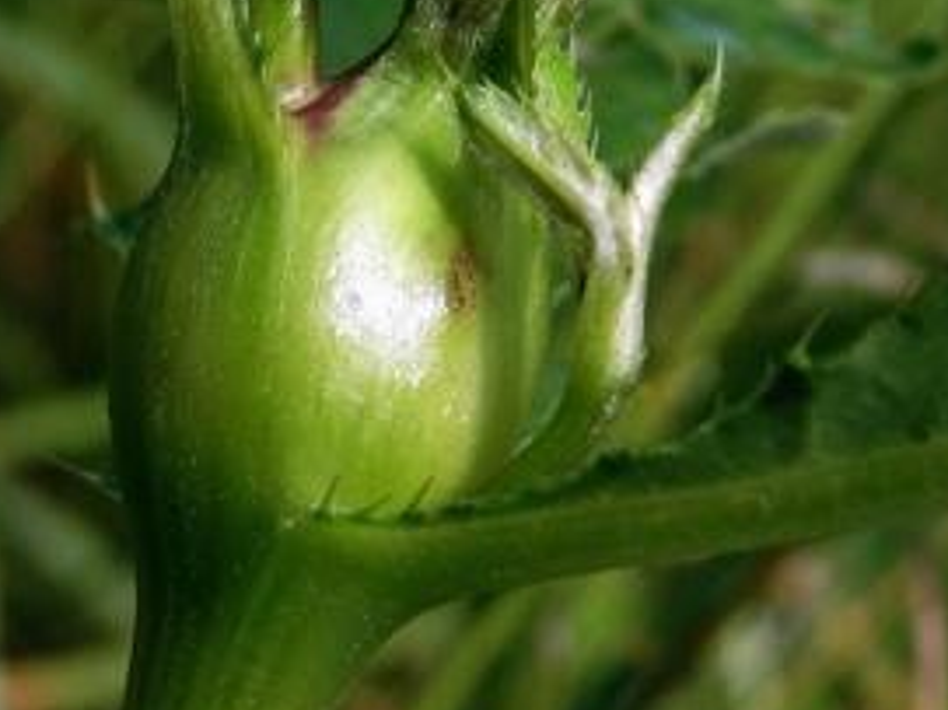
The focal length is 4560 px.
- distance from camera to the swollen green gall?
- 0.182m
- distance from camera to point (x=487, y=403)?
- 0.185m
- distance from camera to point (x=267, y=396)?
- 0.182m
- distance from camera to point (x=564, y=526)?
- 0.182m
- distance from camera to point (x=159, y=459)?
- 0.184m
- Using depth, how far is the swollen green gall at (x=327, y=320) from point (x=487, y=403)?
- 0.008m
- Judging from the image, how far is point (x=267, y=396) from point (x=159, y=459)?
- 0.006m
